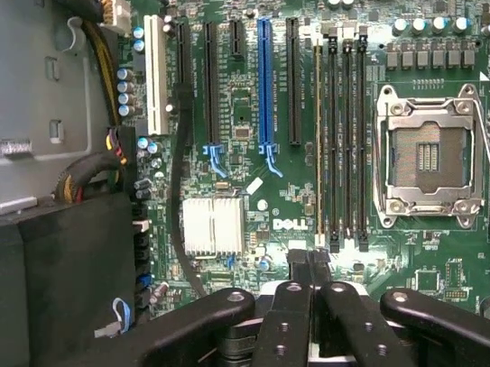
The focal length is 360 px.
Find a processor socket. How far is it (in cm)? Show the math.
Pixel: (428, 145)
Edge pixels: (428, 98), (428, 215)
Span in the image = 215 − 98 = 117 px
True span ≈ 8.3 cm
Distance = focal length × true span / span in the image = 360 × 8.3 / 117 = 25.5 cm
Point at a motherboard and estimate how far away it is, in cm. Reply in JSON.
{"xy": [375, 101], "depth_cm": 25.6}
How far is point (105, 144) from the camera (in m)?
0.268
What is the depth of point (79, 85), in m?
0.242
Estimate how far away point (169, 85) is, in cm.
27.1
